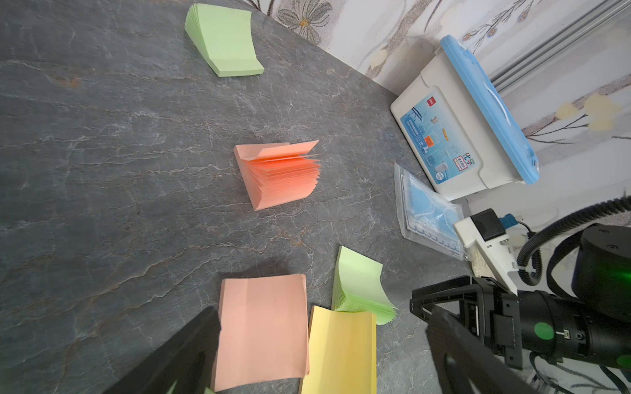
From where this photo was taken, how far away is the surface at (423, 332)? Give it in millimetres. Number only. 336
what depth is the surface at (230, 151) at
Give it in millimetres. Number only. 260
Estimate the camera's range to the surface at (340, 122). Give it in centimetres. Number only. 42.2
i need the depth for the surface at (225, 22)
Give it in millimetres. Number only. 289
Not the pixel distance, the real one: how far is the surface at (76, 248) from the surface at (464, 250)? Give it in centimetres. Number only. 61.5
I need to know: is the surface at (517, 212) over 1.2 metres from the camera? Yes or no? no
